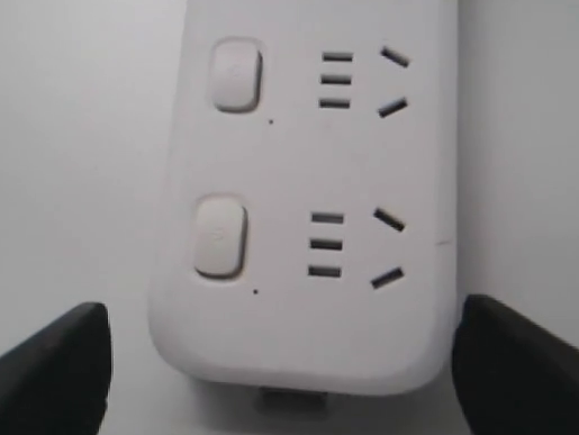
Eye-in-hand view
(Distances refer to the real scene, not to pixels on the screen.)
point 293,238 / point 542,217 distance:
80 mm
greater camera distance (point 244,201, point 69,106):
point 69,106
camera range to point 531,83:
170 mm
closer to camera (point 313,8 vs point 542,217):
point 313,8
